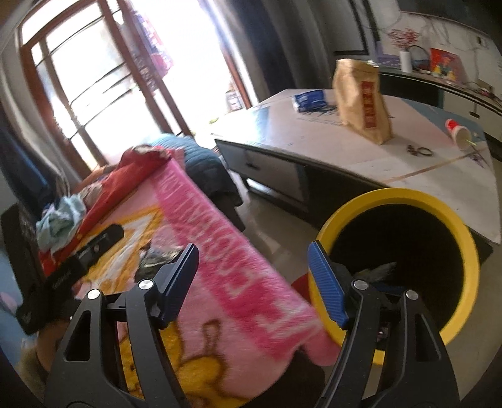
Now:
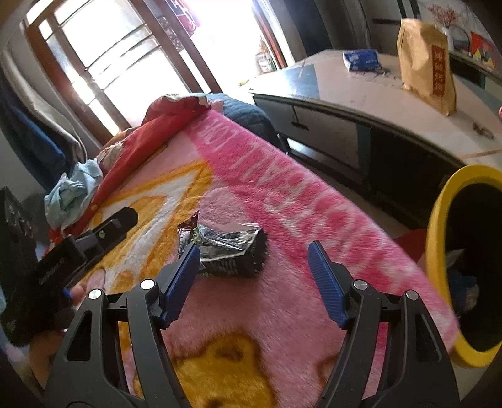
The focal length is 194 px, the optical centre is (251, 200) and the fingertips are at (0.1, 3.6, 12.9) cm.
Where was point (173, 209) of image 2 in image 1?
[138, 239]
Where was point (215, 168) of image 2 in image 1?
[165, 211]
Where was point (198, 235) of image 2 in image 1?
[148, 253]
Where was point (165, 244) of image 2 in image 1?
[133, 260]
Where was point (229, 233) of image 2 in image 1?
[166, 252]
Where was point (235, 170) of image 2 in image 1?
[176, 213]
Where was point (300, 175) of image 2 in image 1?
[209, 216]
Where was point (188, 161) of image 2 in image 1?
[150, 204]
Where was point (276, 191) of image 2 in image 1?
[195, 227]
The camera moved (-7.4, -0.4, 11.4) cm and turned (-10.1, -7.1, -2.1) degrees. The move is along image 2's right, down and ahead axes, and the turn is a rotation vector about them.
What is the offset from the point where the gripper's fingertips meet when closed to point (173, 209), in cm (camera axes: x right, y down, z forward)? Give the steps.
Same point in image 1: (138, 239)
Lens distortion: too large to triangulate
Estimated depth ≈ 24.3 cm
Right of the camera ≈ -10.2 cm
Down from the camera ≈ 1.3 cm
Offset = (right, down, depth) - fingertips = (-10.2, 1.3, 24.3) - (0.1, 3.6, 12.9) = (-10.3, -2.3, 11.4) cm
If I closed now, would that point be between the fingertips? no
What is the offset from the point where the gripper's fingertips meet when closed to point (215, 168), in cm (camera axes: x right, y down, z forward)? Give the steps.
Same point in image 1: (165, 211)
Lens distortion: too large to triangulate
Estimated depth ≈ 25.8 cm
Right of the camera = (x - centre x) · depth / focal length = (215 - 251) · 25.8 / 194 = -4.8 cm
Down from the camera = (y - centre y) · depth / focal length = (168 - 200) · 25.8 / 194 = -4.3 cm
Offset = (right, down, depth) - fingertips = (-4.8, -4.3, 25.8) - (0.1, 3.6, 12.9) = (-4.9, -7.9, 12.9) cm
If I closed now, would that point be between the fingertips? no
